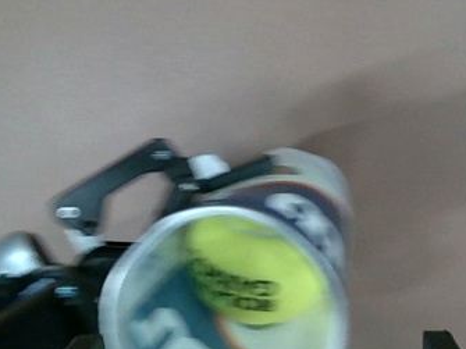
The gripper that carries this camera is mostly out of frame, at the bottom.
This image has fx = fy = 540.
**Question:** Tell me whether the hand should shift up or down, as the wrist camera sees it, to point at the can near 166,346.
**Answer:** Down.

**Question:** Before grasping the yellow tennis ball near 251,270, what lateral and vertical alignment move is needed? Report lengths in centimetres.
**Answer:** Left by 0.8 cm, then up by 0.6 cm.

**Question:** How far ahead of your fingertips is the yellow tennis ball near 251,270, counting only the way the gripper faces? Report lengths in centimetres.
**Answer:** Around 4.8 cm.

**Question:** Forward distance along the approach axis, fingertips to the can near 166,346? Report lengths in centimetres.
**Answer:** Around 3.6 cm.

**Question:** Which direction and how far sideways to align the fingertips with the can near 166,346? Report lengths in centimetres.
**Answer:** Left by 4.0 cm.

